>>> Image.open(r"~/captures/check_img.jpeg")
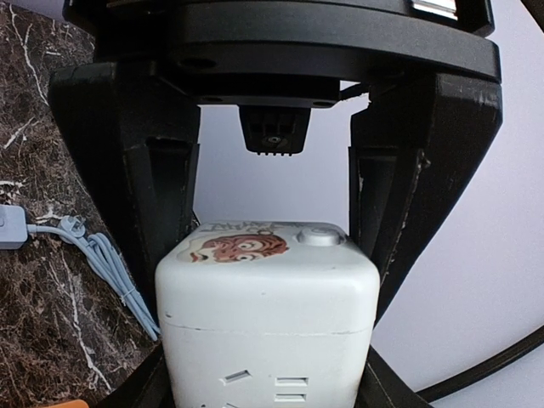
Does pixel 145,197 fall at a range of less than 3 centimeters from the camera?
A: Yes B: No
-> B
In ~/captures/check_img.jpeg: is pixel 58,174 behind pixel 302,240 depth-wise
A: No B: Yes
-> B
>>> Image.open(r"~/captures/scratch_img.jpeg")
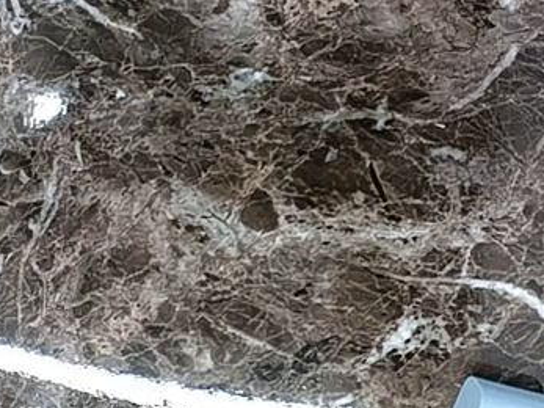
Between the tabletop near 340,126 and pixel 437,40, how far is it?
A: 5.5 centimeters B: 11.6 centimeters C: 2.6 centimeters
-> A
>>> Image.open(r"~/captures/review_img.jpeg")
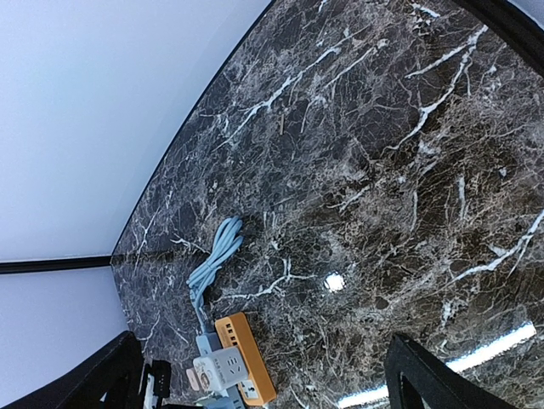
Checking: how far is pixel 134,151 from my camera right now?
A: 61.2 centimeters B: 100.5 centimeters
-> A
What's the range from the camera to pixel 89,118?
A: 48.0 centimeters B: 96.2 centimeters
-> A
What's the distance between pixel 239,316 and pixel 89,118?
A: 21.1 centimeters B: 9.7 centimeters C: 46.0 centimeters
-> C
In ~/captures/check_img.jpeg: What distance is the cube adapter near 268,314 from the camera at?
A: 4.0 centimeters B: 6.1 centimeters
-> B
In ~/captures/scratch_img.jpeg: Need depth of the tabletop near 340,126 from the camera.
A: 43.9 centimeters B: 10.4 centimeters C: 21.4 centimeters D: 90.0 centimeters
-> C
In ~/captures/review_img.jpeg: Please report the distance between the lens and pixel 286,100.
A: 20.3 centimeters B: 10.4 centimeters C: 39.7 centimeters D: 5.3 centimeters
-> C
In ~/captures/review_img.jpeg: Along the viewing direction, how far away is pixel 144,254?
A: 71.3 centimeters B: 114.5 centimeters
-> A
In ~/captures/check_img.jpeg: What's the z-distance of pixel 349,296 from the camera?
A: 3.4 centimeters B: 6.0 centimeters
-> B
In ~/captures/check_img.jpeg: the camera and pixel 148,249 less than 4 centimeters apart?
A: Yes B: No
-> B
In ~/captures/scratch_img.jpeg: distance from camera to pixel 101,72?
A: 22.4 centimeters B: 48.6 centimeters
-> A
